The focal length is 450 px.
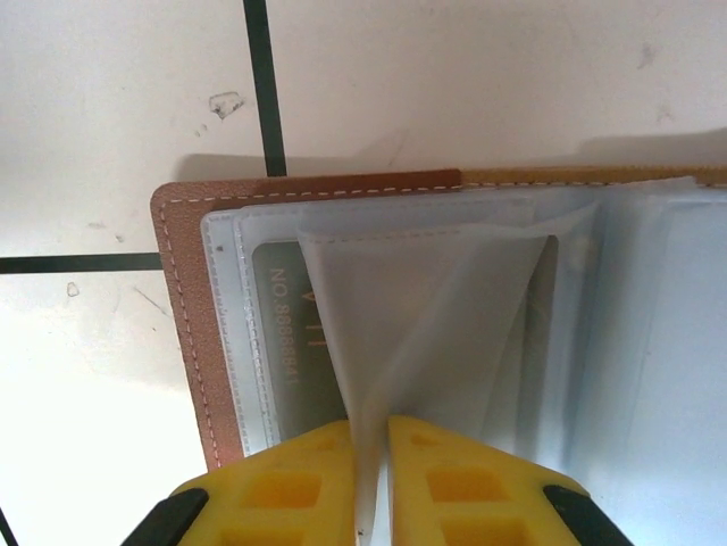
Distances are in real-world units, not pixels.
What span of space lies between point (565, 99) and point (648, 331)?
0.137ft

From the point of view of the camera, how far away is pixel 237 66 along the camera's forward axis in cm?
8.0

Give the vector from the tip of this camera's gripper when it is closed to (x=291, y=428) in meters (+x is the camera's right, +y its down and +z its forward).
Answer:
(-0.017, -0.003, 0.001)

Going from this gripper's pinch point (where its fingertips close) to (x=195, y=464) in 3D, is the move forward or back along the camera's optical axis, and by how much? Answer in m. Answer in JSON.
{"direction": "forward", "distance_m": 0.023}

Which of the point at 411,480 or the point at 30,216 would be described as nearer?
the point at 411,480

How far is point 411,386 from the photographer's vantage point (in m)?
0.086

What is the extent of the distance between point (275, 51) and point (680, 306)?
82 mm

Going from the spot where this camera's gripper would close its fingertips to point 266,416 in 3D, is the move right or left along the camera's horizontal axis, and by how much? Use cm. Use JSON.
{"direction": "left", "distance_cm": 2.3}

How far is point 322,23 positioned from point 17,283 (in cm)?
9.0

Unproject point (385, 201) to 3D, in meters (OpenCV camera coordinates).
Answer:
(0.004, -0.013, 0.076)

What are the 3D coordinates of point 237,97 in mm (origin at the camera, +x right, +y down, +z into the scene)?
(-23, -33, 82)

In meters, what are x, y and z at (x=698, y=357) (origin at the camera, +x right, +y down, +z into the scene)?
(0.058, 0.014, 0.077)

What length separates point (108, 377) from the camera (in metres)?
0.109

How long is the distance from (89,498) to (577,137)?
15.2 cm

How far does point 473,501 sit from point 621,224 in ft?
0.162

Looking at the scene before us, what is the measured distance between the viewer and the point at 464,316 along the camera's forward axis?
80 mm

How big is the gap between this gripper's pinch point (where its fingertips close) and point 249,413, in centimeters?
2.7

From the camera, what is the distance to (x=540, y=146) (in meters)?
0.079

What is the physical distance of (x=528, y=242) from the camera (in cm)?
7.5

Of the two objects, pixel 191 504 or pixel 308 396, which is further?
pixel 308 396

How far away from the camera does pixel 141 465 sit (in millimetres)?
119

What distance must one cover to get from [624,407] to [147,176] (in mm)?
102

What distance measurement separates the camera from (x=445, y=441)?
0.254ft

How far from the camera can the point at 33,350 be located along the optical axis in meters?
0.109
